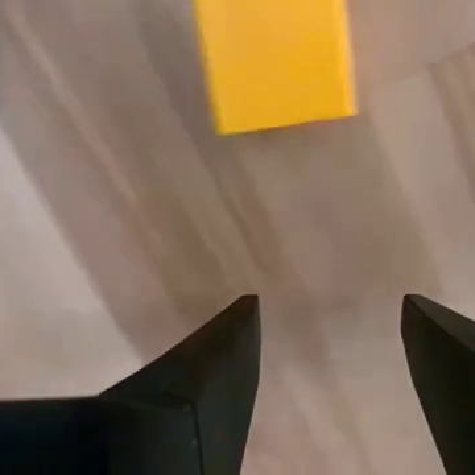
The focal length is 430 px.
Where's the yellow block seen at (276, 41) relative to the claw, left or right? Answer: Left, no doubt.
